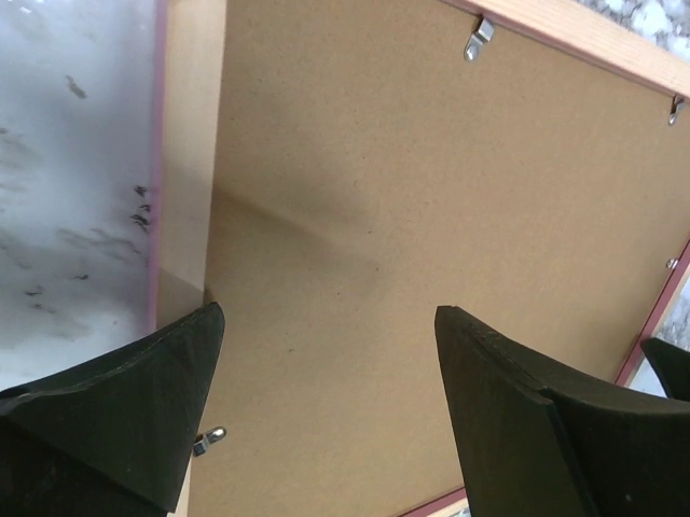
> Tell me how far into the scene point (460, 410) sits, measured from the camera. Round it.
about 0.12 m
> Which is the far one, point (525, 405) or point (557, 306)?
point (557, 306)
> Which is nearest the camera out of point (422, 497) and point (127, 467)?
point (127, 467)
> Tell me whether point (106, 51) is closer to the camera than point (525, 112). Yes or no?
yes
